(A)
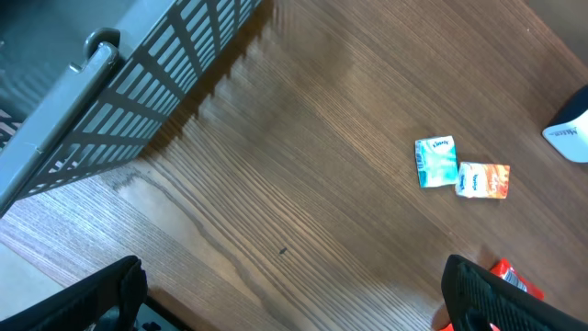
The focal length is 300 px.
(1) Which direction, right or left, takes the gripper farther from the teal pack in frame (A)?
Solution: left
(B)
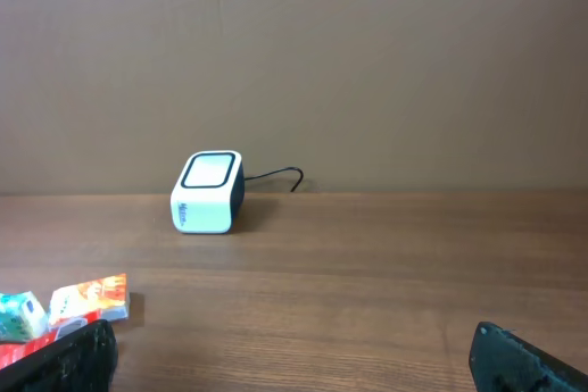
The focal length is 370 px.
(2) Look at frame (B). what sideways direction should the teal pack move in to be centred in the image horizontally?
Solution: right
